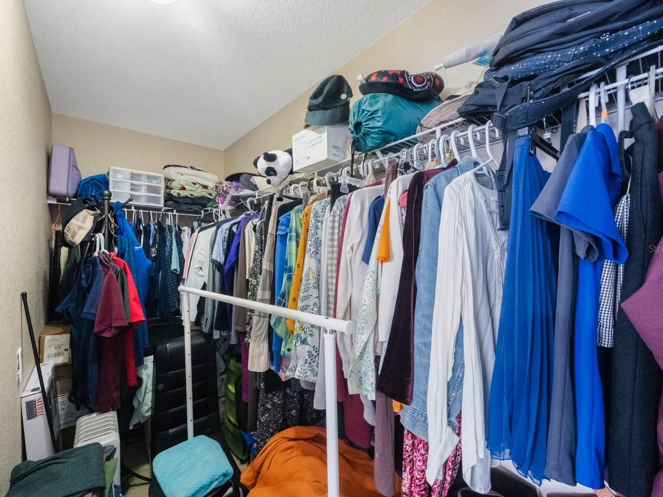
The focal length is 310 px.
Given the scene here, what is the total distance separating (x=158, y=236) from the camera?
8.37 ft

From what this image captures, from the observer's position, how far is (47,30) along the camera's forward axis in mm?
1573

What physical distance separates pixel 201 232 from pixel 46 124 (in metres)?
1.35

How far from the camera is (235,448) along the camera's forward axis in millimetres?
2014

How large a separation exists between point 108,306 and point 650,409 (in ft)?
6.84

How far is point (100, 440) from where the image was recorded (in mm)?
1430

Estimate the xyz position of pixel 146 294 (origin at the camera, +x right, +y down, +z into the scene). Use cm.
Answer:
(-142, 35, 231)

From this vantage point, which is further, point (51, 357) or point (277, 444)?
point (51, 357)

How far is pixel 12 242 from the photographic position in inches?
42.8

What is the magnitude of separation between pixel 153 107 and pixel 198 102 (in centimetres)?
41

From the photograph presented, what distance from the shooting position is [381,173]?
1.66 metres

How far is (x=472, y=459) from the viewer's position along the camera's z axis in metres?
0.71

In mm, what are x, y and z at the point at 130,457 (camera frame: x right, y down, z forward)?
(-1372, 1422, 2050)

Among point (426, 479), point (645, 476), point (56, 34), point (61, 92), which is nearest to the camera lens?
point (645, 476)

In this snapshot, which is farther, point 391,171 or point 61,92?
point 61,92

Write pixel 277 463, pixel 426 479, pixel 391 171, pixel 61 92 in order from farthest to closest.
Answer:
pixel 61 92
pixel 277 463
pixel 391 171
pixel 426 479

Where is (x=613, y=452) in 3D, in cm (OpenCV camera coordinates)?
(51, 37, 58)

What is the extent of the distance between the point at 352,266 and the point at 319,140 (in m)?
0.79

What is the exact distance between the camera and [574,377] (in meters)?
0.65

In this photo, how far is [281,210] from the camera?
1.48 metres

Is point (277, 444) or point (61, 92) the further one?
point (61, 92)

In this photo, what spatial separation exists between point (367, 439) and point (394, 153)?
1.12m

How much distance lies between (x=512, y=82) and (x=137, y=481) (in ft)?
8.84
